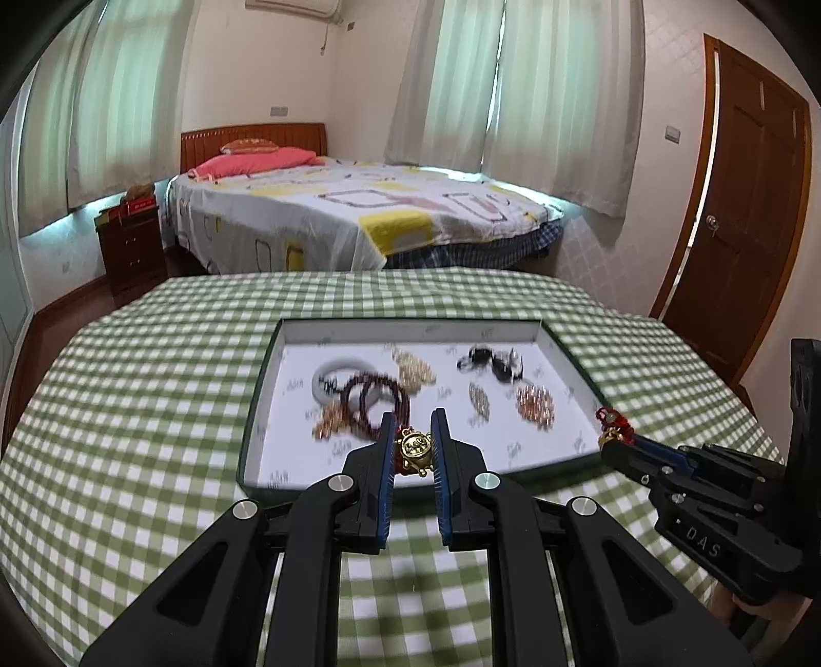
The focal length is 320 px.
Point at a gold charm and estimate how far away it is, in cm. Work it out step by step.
Position in the image: (417, 450)
Opposite edges: (414, 429), (414, 470)
Apparent size = 470 - 429 = 41 px
Actual size ≈ 1.7 cm
Depth = focal length · actual size / apparent size = 320 · 1.7 / 41 = 13.3 cm
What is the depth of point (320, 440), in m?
0.246
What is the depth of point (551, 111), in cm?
123.1
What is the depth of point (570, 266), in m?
1.651
